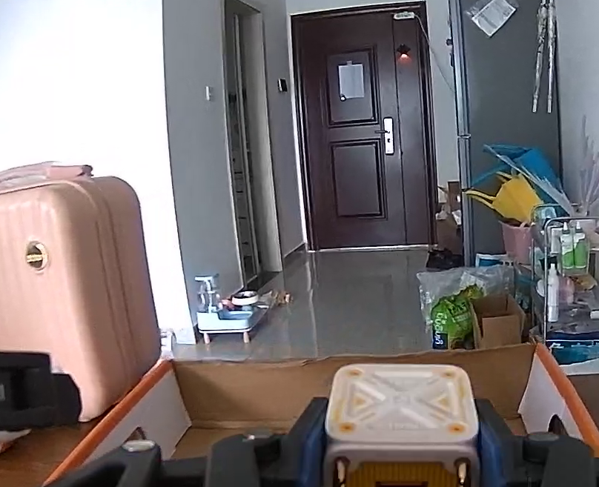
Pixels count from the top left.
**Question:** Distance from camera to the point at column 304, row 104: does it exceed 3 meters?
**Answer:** Yep.

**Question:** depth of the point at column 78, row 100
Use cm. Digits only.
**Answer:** 281.5

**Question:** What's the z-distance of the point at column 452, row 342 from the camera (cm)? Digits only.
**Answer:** 238.0

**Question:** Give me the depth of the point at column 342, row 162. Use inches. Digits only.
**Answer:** 185.5

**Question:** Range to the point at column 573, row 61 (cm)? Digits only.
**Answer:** 219.7

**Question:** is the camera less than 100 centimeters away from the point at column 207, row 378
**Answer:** Yep.

